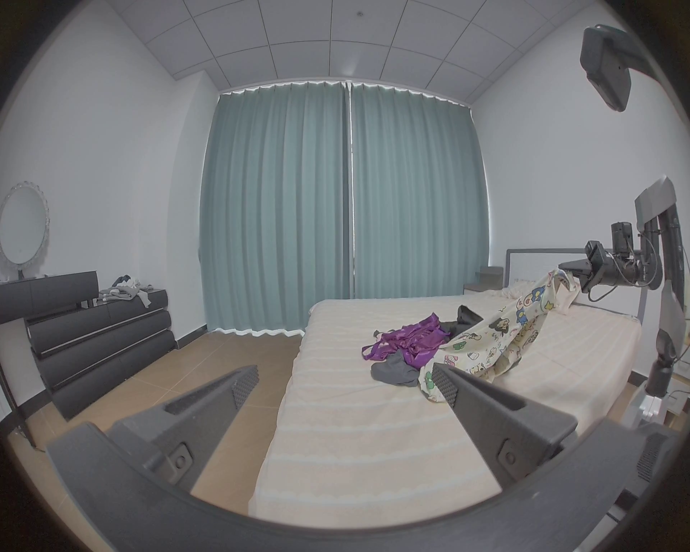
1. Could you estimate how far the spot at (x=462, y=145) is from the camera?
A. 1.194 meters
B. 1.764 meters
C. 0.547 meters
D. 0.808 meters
B. 1.764 meters
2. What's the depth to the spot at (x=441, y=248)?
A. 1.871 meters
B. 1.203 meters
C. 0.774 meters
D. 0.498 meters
A. 1.871 meters
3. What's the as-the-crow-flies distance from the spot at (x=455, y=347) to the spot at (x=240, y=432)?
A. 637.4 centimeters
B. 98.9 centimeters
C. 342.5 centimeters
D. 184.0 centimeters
B. 98.9 centimeters
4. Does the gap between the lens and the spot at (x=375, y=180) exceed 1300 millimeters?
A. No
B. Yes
B. Yes
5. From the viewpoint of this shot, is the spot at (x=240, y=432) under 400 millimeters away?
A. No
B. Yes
A. No
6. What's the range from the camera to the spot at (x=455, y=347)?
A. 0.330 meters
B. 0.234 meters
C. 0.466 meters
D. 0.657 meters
C. 0.466 meters
